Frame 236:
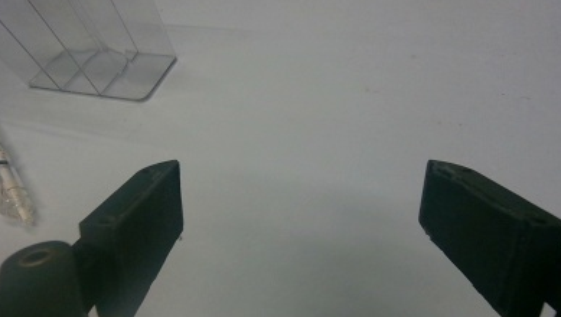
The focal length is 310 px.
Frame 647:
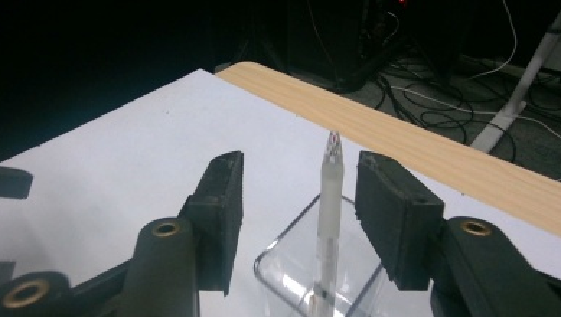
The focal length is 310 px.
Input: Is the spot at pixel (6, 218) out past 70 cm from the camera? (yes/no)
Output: No
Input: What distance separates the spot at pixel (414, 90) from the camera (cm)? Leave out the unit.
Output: 153.3
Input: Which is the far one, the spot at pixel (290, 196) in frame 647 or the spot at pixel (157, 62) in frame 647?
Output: spot at pixel (157, 62) in frame 647
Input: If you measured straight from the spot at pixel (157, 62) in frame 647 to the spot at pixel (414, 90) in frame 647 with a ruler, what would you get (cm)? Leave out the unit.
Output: 116.9
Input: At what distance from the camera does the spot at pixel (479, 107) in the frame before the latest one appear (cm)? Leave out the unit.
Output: 20.9
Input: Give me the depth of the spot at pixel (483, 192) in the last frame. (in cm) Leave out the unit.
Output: 31.5
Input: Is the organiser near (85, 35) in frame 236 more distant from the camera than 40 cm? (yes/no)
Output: No
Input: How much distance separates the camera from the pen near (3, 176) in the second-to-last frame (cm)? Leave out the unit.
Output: 19.5
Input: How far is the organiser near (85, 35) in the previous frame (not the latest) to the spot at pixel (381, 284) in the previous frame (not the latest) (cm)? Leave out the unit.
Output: 22.8
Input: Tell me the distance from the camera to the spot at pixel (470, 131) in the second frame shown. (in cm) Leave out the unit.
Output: 128.3
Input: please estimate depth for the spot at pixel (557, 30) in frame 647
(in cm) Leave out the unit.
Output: 108.8
